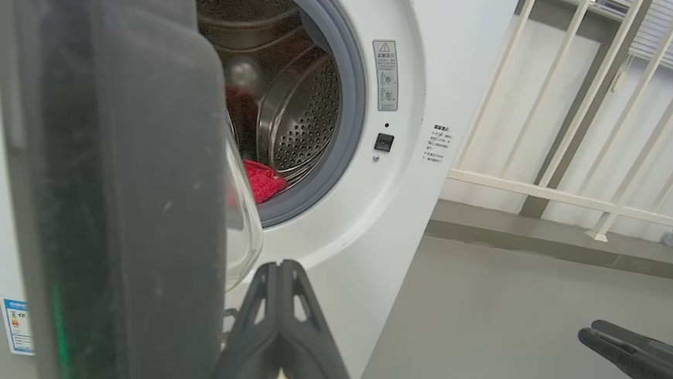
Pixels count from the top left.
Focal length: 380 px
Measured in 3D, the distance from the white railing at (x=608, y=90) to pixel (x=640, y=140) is 0.22m.
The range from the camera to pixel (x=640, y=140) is 1.37m.
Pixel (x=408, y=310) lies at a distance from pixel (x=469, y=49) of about 0.66m.
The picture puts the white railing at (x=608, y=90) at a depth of 1.31m.
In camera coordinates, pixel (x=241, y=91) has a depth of 0.69m.
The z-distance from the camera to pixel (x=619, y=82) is 1.29m.
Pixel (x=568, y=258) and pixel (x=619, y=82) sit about 0.60m from each other.
